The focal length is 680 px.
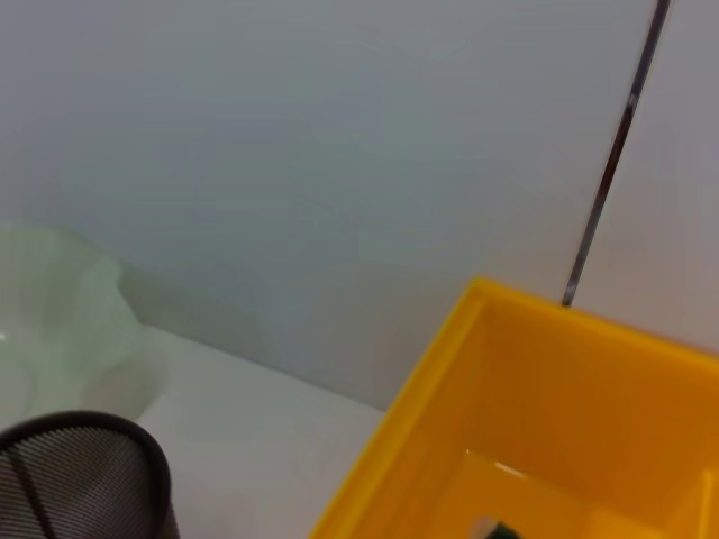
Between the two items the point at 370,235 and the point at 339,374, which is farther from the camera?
the point at 339,374

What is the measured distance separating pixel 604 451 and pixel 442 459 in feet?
0.264

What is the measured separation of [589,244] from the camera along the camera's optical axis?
29.4cm

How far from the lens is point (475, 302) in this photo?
308mm

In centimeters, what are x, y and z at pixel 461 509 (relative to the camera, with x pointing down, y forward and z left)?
(12.4, 35.6, -4.9)

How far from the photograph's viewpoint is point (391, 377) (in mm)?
384

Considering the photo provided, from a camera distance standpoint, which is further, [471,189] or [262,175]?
[262,175]

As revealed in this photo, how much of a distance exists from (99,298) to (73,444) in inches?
6.13

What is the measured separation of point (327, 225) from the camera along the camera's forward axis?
338mm

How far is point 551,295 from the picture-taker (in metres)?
0.313

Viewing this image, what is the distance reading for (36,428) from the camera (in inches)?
10.36

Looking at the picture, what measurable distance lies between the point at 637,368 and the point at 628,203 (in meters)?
0.076

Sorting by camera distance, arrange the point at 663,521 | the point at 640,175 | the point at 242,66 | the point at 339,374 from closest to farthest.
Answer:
the point at 640,175
the point at 242,66
the point at 663,521
the point at 339,374

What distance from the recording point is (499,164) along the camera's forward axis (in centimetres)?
28.3

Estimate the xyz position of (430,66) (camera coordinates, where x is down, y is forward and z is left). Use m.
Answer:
(-0.081, 0.270, -0.025)

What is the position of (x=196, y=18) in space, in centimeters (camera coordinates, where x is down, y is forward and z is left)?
(-11.0, 30.0, 7.5)

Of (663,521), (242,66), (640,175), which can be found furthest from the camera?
(663,521)

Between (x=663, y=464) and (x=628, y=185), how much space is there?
140mm

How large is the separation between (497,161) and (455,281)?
0.224ft

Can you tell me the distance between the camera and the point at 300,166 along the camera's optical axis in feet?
1.062

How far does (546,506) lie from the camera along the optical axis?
36.0 cm

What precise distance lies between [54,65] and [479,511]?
1.038 ft
